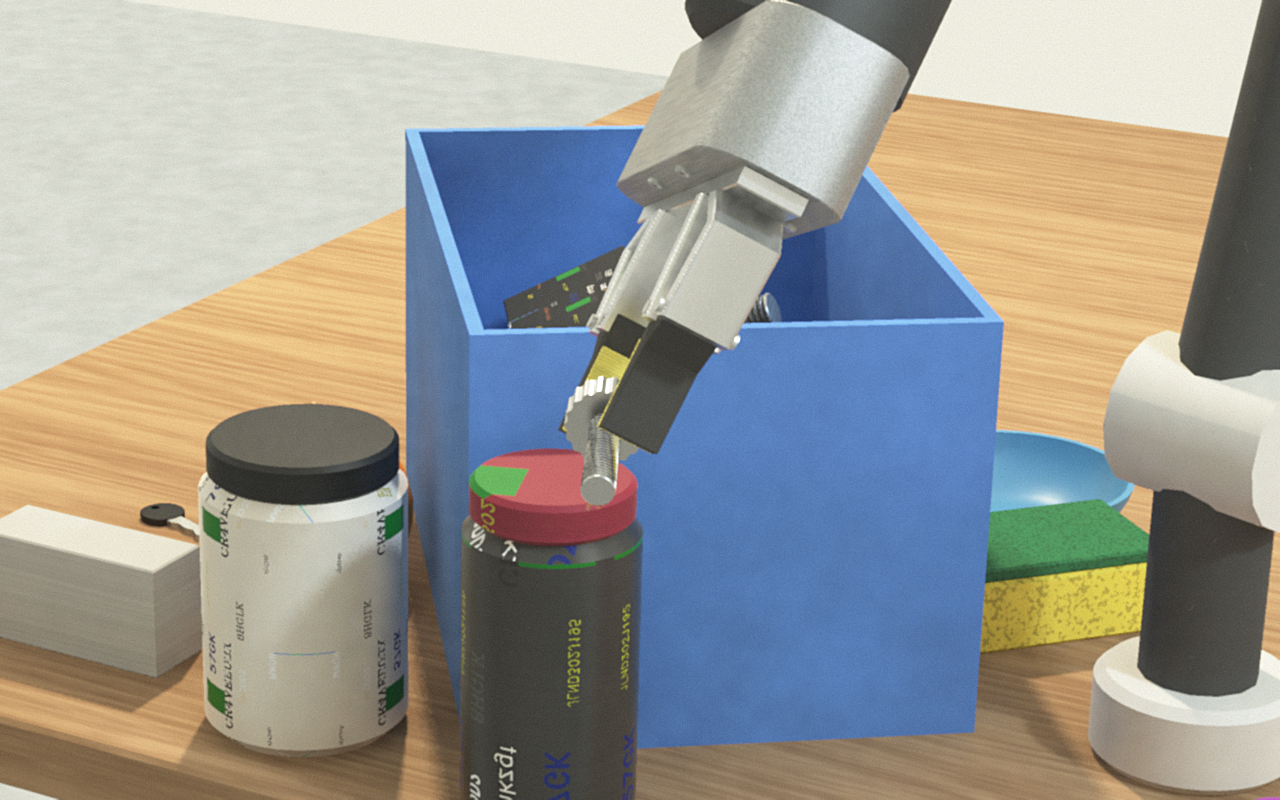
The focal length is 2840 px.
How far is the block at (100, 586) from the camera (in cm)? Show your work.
Actual size ≈ 5.5 cm
Opposite edges: (83, 658), (115, 526)
Apparent size = √((115 − 83)² + (658 − 526)²) = 136 px
Distance = focal length × actual size ÷ apparent size = 2840 × 5.5 ÷ 136 = 114.9 cm
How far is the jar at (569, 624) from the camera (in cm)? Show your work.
Actual size ≈ 6.3 cm
Opposite edges: (461, 624), (640, 625)
Apparent size = √((640 − 461)² + (625 − 624)²) = 179 px
Distance = focal length × actual size ÷ apparent size = 2840 × 6.3 ÷ 179 = 100.0 cm
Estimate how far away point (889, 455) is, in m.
1.071
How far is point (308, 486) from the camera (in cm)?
104.2
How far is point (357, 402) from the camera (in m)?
1.457
